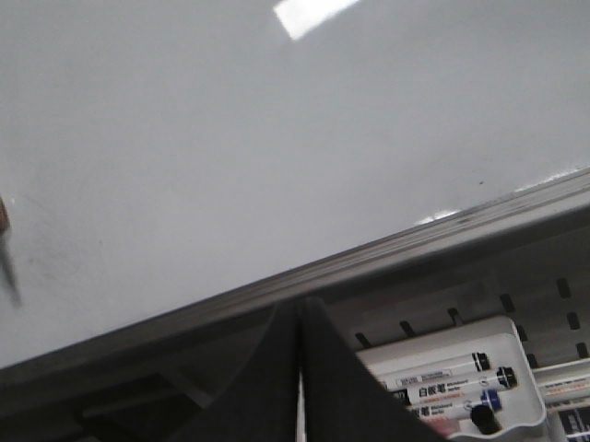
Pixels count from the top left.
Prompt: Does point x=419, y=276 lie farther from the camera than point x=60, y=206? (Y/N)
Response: N

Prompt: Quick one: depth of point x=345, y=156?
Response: ~0.278 m

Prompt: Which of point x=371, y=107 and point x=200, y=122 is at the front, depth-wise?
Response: point x=371, y=107

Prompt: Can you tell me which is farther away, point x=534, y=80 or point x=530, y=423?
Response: point x=530, y=423

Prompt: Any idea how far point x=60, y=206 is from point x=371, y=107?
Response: ~0.259 m

